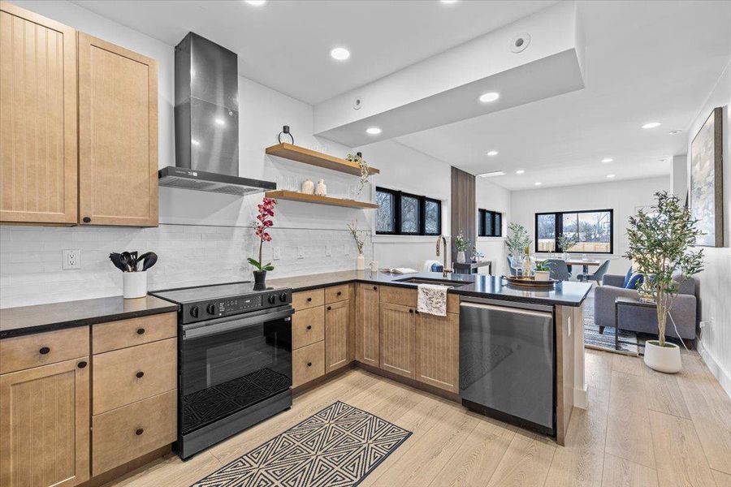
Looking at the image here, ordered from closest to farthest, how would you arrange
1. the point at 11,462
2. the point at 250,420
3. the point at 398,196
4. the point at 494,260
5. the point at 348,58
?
1. the point at 11,462
2. the point at 250,420
3. the point at 348,58
4. the point at 398,196
5. the point at 494,260

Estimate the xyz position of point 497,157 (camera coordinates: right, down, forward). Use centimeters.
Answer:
(236, -155, 591)

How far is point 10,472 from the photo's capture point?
144 cm

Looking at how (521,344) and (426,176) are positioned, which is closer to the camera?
(521,344)

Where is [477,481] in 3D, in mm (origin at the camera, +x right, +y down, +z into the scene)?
(601, 1273, 1765)

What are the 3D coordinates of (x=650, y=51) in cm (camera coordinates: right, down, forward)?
(232, -156, 269)

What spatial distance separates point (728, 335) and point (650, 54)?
7.95ft

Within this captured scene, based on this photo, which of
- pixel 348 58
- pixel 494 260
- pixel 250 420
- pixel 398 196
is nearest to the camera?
pixel 250 420

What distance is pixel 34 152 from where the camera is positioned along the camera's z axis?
66.8 inches

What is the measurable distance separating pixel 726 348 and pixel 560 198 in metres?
7.32

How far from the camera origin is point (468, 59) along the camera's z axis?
2469 millimetres

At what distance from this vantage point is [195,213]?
2.62 meters

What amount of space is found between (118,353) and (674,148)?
766 cm

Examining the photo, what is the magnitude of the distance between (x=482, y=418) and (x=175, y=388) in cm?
205

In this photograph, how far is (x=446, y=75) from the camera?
2.60m

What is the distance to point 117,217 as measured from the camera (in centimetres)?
199

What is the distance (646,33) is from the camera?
2461 mm

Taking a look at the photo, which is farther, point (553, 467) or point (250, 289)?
point (250, 289)

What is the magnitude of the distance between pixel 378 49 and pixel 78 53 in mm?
1924

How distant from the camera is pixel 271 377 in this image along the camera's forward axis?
7.83ft

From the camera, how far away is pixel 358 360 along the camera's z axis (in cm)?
318

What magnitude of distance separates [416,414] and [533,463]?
798mm

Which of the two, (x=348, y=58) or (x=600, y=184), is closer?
(x=348, y=58)
